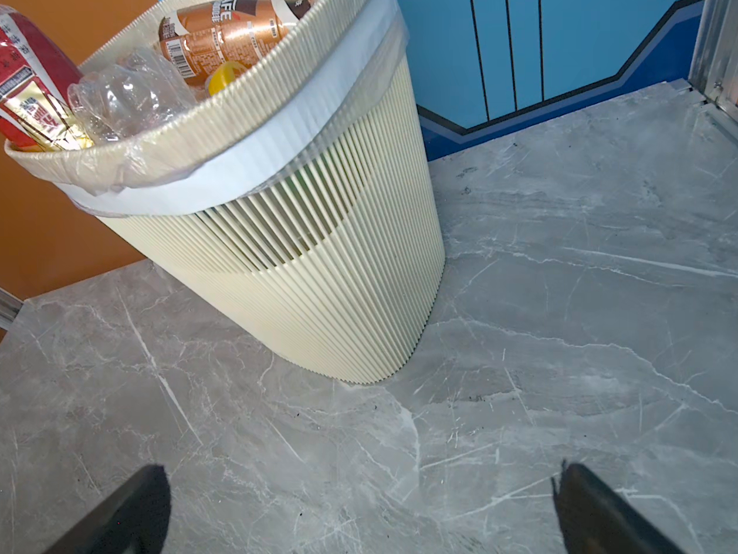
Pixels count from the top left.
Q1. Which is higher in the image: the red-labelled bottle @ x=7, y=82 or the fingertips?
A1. The red-labelled bottle @ x=7, y=82 is higher in the image.

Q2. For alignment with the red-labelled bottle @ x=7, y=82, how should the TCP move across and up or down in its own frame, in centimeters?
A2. Go 19.9 cm left and 7.0 cm up.

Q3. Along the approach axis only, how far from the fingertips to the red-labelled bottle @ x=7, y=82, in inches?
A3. Estimated 7.2 in.

